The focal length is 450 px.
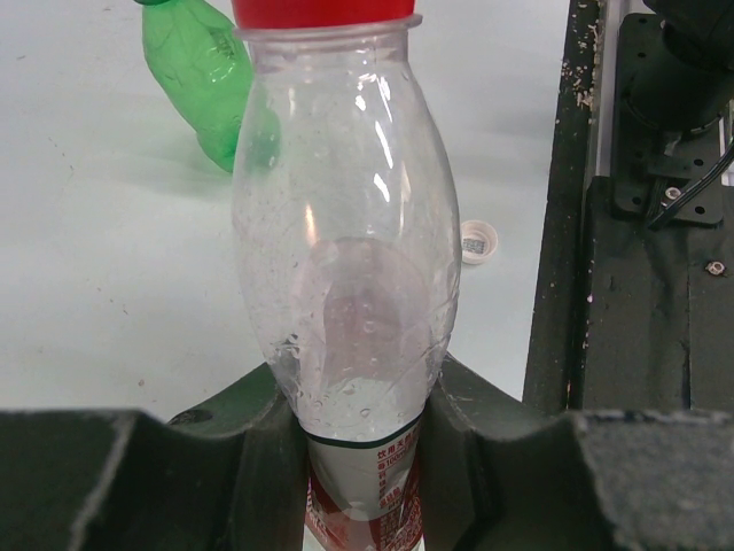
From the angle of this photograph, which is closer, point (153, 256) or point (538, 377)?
point (538, 377)

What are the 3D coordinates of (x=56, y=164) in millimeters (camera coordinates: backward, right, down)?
(-389, -276, -100)

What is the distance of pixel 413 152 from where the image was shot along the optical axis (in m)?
0.079

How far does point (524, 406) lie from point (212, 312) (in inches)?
10.82

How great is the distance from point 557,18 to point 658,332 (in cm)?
29.7

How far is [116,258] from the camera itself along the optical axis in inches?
13.56

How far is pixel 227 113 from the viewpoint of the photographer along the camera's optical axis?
30.2 centimetres

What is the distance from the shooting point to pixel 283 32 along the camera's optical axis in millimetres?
70

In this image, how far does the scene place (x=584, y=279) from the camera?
30.3 centimetres

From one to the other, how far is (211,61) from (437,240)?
0.811ft

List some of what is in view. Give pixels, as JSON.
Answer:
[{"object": "small clear bottle", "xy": [344, 230]}]

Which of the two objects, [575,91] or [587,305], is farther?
[575,91]

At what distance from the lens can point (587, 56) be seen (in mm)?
398

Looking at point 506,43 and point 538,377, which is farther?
point 506,43

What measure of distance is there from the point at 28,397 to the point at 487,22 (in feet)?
1.575

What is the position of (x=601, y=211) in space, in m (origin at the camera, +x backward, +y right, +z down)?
(-0.319, 0.165, -0.048)

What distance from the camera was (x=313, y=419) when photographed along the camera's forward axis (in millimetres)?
89

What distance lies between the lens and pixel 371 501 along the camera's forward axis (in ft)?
0.332
